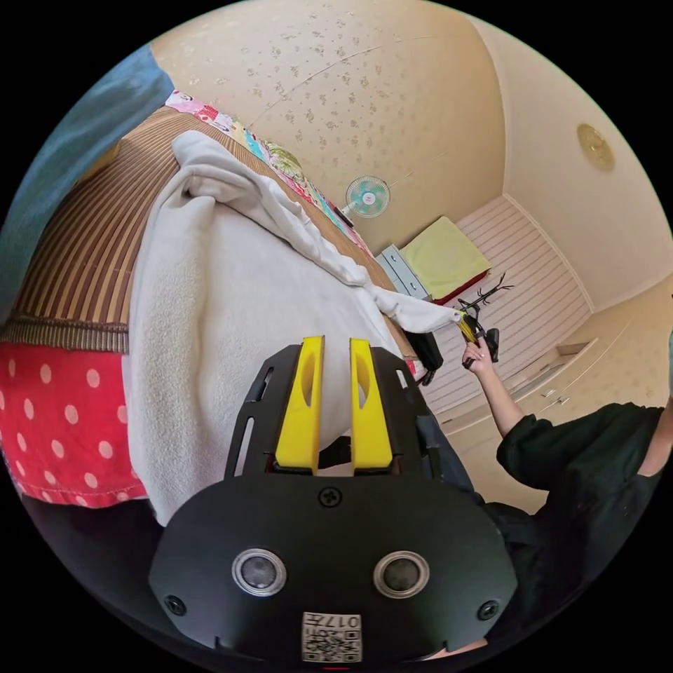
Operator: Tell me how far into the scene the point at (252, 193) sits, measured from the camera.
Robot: 9.2 in
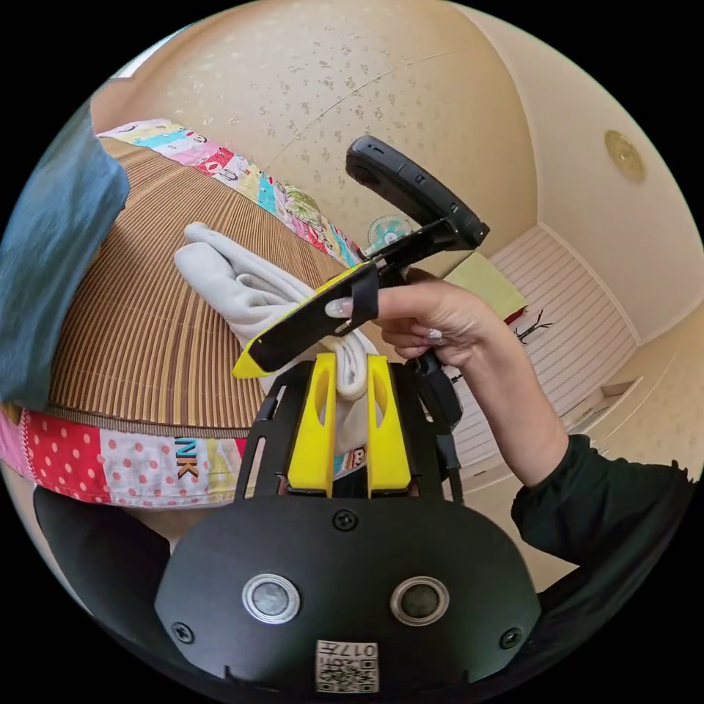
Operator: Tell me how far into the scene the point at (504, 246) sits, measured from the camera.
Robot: 92.3 in
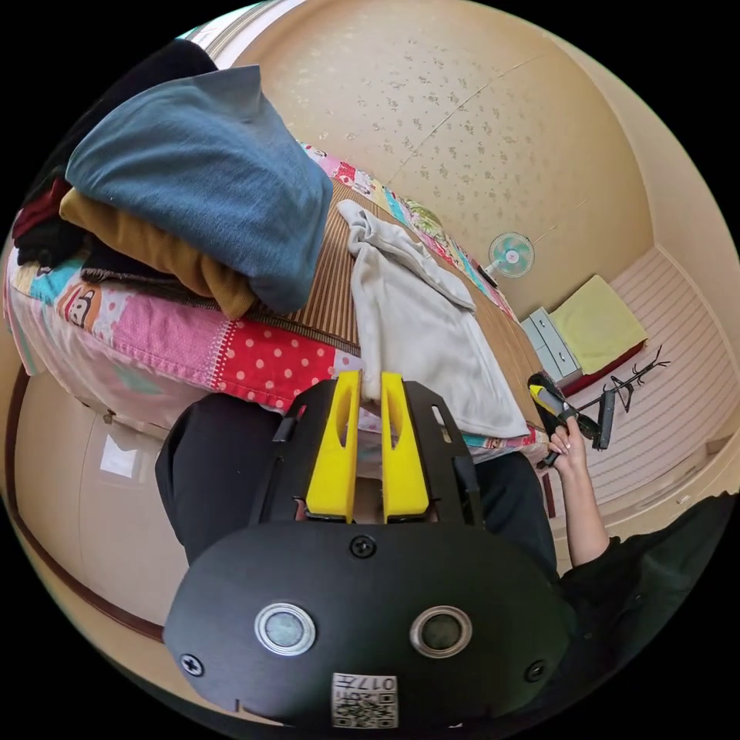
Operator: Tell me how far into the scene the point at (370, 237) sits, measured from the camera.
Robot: 16.9 in
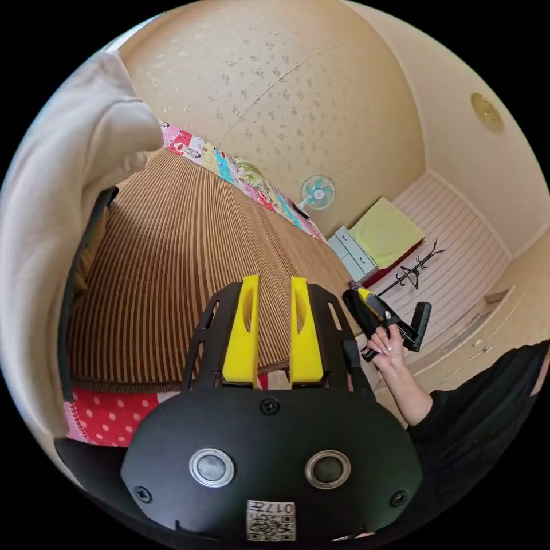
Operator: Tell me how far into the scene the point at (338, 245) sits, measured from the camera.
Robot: 101.8 in
